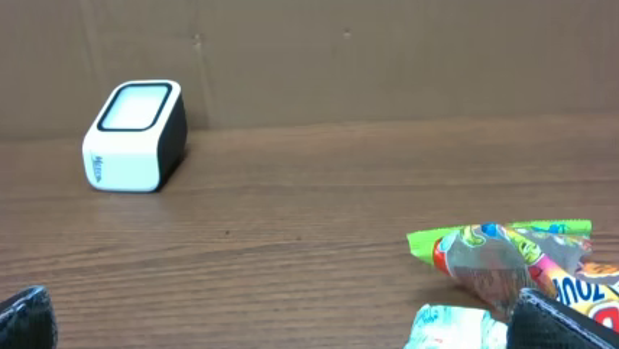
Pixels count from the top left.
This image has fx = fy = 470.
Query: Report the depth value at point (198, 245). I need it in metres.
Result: 0.421 metres
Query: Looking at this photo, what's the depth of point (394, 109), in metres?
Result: 0.623 metres
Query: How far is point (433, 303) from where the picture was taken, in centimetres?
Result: 34.5 centimetres
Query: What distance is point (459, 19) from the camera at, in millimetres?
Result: 564 millimetres
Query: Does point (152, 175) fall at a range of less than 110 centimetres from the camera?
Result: yep
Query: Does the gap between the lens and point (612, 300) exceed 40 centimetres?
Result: nope
